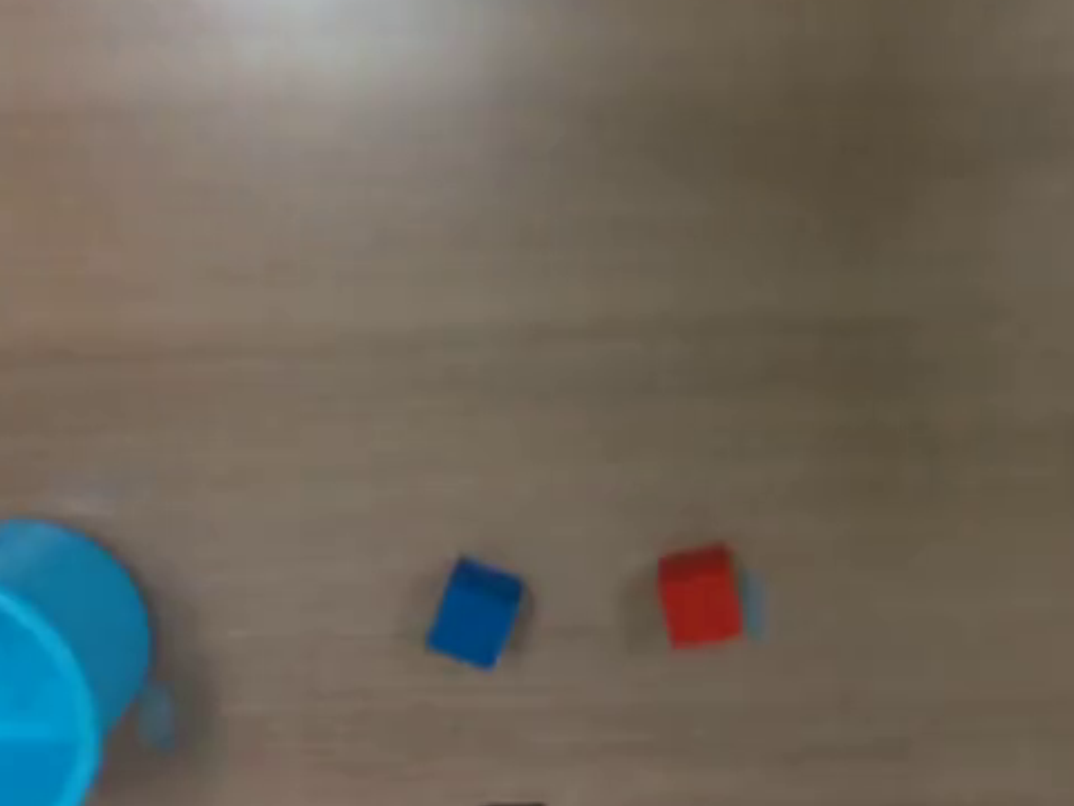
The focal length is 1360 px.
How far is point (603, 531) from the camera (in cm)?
48.3
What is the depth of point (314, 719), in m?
0.496
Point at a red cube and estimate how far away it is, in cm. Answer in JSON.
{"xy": [699, 592], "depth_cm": 46.2}
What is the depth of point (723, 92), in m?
0.453
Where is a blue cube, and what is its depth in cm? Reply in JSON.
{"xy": [482, 603], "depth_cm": 46.1}
